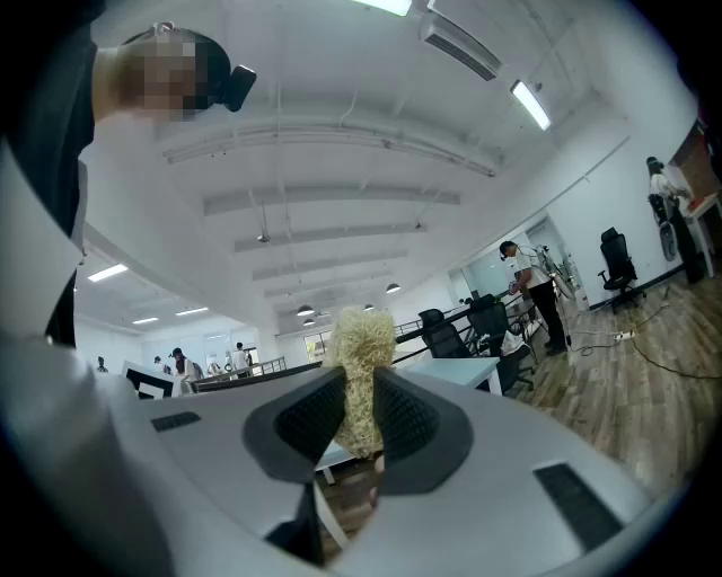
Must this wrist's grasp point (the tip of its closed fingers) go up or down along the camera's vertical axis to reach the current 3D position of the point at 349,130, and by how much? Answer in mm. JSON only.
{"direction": "up", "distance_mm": 1876}

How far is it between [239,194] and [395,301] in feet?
24.251

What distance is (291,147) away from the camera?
6.137 ft

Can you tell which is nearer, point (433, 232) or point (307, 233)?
point (307, 233)

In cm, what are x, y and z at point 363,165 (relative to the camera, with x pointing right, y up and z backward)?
(8.4, 194.2, -254.8)

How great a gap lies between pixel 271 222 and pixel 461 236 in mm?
4968

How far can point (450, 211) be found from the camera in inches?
173.37

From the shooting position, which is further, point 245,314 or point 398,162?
point 245,314

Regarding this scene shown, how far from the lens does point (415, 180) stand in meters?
3.182

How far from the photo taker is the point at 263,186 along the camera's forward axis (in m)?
2.298

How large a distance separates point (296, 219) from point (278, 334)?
19.320 feet

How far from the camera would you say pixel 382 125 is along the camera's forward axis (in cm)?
168.0

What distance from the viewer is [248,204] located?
2.330 metres

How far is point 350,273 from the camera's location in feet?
22.278

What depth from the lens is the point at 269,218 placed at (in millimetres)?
3124

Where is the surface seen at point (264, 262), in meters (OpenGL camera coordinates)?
(-2.708, 0.481, -4.444)

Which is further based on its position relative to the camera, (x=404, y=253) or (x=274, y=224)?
(x=404, y=253)

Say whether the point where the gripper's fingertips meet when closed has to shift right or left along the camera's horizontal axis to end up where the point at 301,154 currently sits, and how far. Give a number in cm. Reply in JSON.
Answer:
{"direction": "left", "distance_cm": 82.2}

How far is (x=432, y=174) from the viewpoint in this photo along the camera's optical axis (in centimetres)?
305.2

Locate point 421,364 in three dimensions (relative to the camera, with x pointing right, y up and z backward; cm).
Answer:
(55.6, -76.6, -134.9)

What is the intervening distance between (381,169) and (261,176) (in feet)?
6.715

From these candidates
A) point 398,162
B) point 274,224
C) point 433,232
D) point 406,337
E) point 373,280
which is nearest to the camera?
point 406,337

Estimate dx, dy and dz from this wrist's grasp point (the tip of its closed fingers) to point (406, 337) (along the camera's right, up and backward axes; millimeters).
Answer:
(532, -594, -1645)

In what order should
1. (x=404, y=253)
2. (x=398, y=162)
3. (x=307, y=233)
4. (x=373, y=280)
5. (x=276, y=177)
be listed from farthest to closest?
(x=373, y=280), (x=404, y=253), (x=307, y=233), (x=398, y=162), (x=276, y=177)

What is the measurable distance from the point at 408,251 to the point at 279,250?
4897 mm

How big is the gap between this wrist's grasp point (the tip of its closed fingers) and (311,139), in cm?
244.6

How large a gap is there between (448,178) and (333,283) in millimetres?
5329
